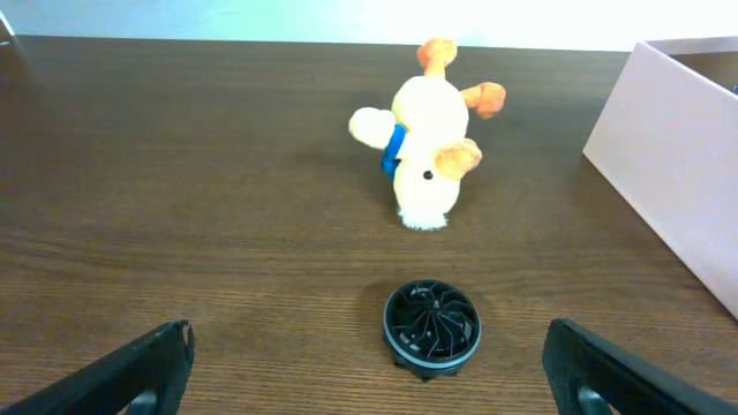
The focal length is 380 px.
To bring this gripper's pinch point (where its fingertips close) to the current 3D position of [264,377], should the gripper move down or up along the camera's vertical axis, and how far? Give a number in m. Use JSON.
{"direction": "down", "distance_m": 0.056}

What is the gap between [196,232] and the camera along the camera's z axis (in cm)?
27.5

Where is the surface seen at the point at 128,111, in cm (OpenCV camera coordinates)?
(-26.2, -10.6, 40.2)

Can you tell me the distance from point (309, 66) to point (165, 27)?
246 mm

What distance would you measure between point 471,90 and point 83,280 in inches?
12.50

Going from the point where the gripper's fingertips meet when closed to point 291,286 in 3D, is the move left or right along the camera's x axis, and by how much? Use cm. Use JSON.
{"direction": "left", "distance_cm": 5.0}

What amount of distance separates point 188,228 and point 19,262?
11.0cm

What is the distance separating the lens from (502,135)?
0.372 meters

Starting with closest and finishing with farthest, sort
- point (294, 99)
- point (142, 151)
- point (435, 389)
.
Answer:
point (435, 389)
point (142, 151)
point (294, 99)

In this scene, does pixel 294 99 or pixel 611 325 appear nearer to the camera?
pixel 611 325

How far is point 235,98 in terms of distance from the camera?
424mm

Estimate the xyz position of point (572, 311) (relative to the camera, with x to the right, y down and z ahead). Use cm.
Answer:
(12.5, 6.4, 23.0)

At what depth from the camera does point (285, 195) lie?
1.000 ft

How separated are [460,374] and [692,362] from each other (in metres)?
0.131

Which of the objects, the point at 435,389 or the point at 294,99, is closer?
the point at 435,389

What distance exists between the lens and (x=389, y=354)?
209mm

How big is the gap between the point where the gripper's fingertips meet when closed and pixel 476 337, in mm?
115

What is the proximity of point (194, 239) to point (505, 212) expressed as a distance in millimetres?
235

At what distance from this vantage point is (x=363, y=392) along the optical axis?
0.636ft

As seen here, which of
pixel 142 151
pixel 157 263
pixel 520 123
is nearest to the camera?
pixel 157 263

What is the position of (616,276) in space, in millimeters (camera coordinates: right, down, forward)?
(165, 45, 249)

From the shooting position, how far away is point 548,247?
0.267m

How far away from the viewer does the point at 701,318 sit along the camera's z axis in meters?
0.227

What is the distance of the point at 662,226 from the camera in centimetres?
27.0

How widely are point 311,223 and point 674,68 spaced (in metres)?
0.275

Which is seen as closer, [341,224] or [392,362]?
[392,362]

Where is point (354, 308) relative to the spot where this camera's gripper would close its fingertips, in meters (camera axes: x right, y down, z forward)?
(-0.009, 0.028, 0.135)
